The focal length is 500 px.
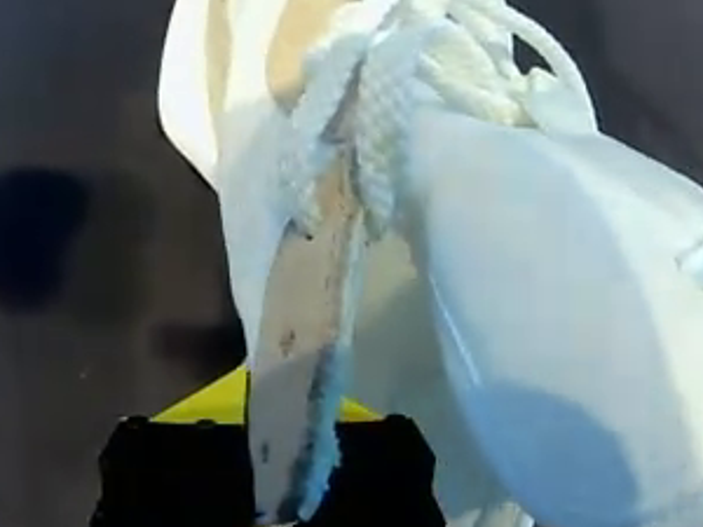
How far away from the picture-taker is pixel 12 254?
0.23 meters

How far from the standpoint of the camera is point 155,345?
8.92 inches

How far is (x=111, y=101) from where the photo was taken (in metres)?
0.22

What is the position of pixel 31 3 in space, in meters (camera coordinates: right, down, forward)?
(-0.190, -0.153, 0.222)

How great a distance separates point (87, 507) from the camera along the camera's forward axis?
0.23 meters

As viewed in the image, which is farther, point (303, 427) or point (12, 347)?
point (12, 347)

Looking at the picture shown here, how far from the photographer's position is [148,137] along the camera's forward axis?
0.734 ft

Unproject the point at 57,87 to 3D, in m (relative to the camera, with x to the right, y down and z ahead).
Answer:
(-0.160, -0.093, 0.223)

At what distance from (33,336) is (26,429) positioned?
0.06 m

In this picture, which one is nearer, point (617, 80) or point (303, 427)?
point (303, 427)

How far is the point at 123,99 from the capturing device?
0.22 meters

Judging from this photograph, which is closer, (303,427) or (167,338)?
(303,427)

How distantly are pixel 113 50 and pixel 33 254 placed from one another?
0.12 m

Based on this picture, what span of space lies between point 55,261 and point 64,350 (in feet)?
0.16

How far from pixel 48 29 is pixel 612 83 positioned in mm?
317

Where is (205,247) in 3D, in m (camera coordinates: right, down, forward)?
(-0.068, -0.007, 0.225)

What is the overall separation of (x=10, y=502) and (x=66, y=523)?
0.141 feet

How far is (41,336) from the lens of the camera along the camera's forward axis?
0.23m

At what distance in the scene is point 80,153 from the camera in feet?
0.74

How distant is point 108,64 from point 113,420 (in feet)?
0.62

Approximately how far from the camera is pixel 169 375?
227 mm
